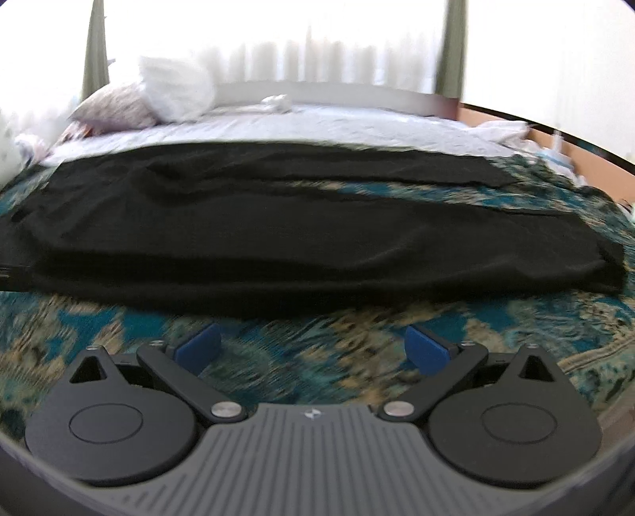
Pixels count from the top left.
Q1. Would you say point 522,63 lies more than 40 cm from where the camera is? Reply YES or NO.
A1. YES.

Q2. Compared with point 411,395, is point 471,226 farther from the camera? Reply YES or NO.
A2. YES.

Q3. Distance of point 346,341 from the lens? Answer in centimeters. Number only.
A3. 16.8

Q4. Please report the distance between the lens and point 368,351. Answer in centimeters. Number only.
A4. 16.2

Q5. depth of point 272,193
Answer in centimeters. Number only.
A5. 34.2

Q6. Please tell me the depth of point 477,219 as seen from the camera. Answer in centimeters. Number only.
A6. 32.2

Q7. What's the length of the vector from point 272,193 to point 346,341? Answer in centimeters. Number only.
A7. 22.2

